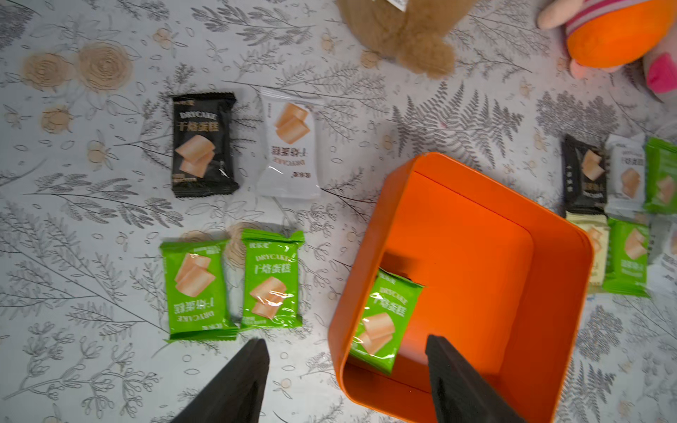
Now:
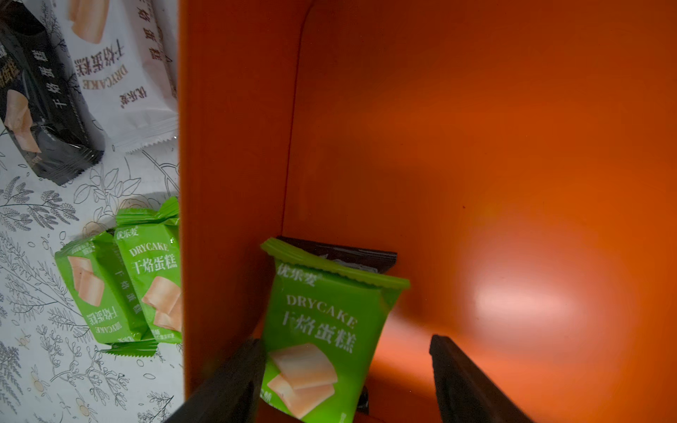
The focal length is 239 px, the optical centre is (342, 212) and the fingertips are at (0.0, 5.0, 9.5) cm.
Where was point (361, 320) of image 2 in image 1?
[409, 301]
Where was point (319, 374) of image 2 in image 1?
[386, 329]
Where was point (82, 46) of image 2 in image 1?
[278, 141]
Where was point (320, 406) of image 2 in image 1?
[383, 347]
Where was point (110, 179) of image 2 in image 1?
[235, 206]
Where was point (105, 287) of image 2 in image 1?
[213, 281]
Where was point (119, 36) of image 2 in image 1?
[306, 147]
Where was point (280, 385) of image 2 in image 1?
[364, 338]
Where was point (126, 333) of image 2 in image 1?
[216, 320]
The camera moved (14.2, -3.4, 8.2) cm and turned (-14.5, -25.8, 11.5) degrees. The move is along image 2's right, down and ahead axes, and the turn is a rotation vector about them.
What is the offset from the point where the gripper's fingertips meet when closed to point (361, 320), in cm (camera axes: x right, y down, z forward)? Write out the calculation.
Same point in image 1: (409, 301)
Lens distortion: small
With the camera's turn undone = (409, 301) rotated by (14.5, 25.8, -11.5) degrees = (559, 221)
Parallax in x = 559 - 361 = 198 px
Pixels from centre = 559 - 342 = 217 px
Depth = (focal length * move right - pixels from centre * move ahead) / parallax = (239 * 14.2 - 217 * 8.2) / 198 = (3393.8 - 1779.4) / 198 = 1614.4 / 198 = 8.2 cm
Right of the camera: about 0.7 cm
Down from the camera: about 3.4 cm
From the fingertips = (right, down, depth) - fingertips = (0.7, 3.4, 8.2) - (0.0, 5.0, 9.5) = (0.7, -1.6, -1.3) cm
Between the fingers? no
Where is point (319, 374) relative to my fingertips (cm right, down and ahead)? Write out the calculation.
Same point in image 1: (386, 329)
Lens distortion: small
With the camera's turn undone = (386, 329) rotated by (14.5, 25.8, -11.5) degrees = (528, 254)
Parallax in x = 528 - 319 = 209 px
Pixels from centre = 528 - 342 = 186 px
Depth = (focal length * move right - pixels from centre * move ahead) / parallax = (239 * 14.2 - 186 * 8.2) / 209 = (3393.8 - 1525.2) / 209 = 1868.6 / 209 = 8.9 cm
Right of the camera: about -0.8 cm
Down from the camera: about 5.7 cm
From the fingertips = (right, down, depth) - fingertips = (-0.8, 5.7, 8.9) - (0.0, 5.0, 9.5) = (-0.8, 0.7, -0.6) cm
Between the fingers? yes
